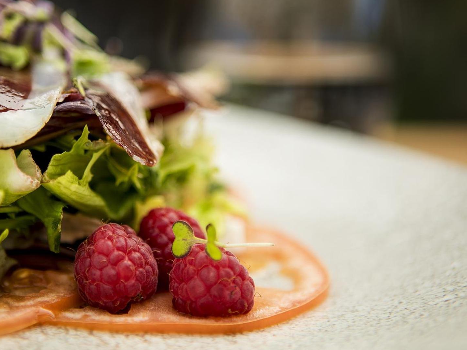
A gripper closing on the raspberry @ <114, 268> needs an opening of about 0.8 inches.
The depth at the thin sliced ham @ <0, 105> is 8.1 inches.
The picture puts the microgreen sprout @ <210, 241> at a depth of 7.9 inches.
In this image, the depth of the thin tomato slice @ <264, 307> is roughly 8.4 inches.
The distance from the camera to the raspberry @ <114, 268> is 8.0 inches.
